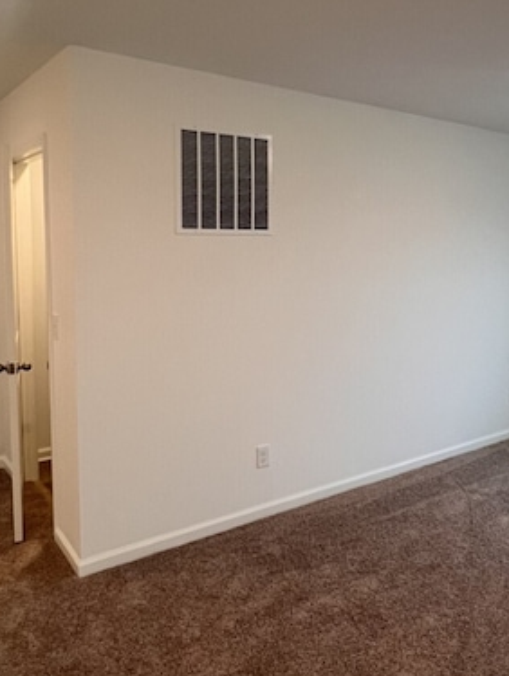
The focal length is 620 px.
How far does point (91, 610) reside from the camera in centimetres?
294

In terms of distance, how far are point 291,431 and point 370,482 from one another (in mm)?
776

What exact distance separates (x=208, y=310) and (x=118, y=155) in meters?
0.89

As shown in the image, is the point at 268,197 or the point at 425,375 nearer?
the point at 268,197

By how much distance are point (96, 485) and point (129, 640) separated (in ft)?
2.42

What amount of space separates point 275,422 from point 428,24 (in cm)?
229

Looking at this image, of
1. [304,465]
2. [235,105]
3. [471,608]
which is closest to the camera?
[471,608]

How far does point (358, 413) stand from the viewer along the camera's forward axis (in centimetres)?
400

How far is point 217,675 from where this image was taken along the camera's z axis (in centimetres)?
247

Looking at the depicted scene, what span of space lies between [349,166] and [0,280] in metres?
2.46

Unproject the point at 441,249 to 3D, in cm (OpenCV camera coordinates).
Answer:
(136, -65, 420)

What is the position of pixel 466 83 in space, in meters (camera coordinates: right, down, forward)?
(1.15, -1.38, 3.06)

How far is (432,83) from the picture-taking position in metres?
3.10

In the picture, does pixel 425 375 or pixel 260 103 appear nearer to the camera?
pixel 260 103

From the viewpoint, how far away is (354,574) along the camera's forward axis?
10.0 feet

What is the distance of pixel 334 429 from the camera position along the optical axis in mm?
3919

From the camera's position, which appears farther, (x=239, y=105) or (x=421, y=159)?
(x=421, y=159)

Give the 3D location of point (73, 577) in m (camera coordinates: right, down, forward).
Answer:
(-0.80, 1.10, 3.21)

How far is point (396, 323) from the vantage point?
4.07m

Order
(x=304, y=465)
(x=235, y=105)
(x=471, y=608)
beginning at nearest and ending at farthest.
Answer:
(x=471, y=608) < (x=235, y=105) < (x=304, y=465)

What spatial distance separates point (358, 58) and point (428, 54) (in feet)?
1.07

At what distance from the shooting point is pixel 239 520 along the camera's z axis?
11.9 ft

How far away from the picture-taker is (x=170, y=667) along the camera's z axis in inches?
99.7
